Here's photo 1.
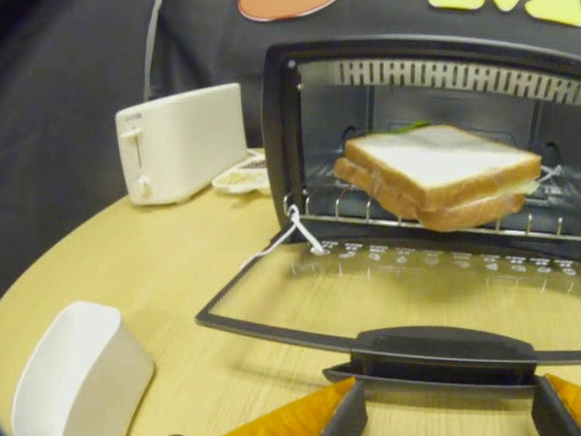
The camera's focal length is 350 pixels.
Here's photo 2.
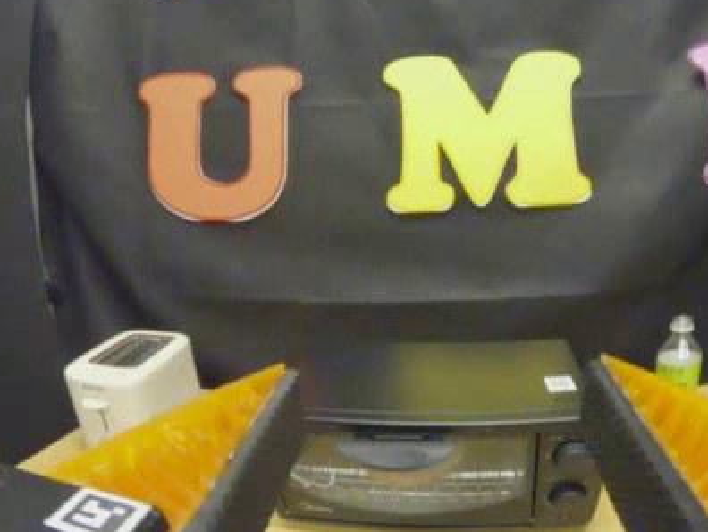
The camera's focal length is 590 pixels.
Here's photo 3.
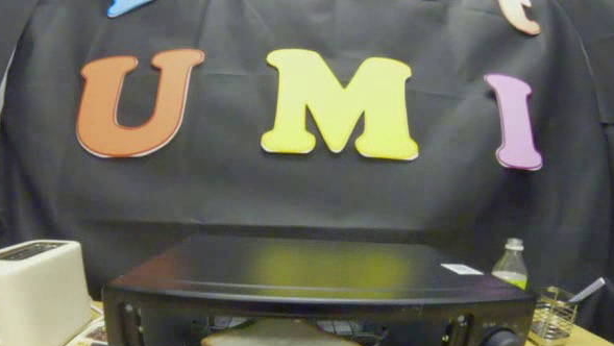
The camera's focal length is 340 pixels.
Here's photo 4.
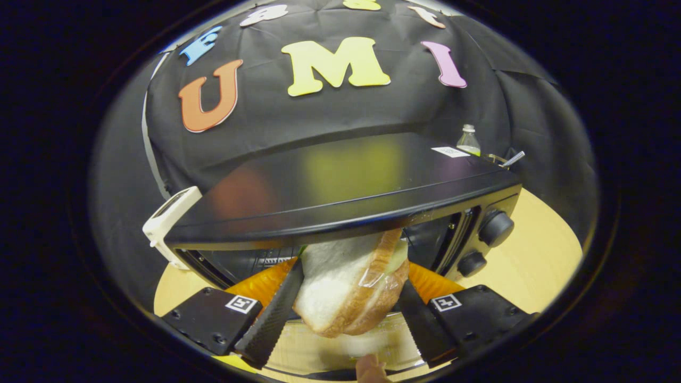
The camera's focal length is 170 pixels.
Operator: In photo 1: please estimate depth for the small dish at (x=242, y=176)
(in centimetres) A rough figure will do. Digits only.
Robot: 49
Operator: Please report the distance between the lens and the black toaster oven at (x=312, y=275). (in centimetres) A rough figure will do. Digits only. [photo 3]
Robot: 25
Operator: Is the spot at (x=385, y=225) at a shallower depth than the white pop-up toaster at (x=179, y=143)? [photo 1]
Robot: Yes
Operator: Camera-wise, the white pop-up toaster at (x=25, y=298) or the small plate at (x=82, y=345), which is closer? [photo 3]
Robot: white pop-up toaster
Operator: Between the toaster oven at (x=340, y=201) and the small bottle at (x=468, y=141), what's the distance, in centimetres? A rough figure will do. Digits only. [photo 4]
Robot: 35
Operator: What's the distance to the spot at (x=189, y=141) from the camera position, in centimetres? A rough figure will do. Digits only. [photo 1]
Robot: 45
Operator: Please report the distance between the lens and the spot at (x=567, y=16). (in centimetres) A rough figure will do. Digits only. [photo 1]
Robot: 42
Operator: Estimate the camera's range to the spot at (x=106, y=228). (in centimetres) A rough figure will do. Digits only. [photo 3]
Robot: 61
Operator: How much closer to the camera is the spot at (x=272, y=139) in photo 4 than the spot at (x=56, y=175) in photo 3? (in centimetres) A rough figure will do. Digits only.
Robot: 15
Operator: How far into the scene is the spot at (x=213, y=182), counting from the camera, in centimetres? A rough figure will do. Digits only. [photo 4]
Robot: 49
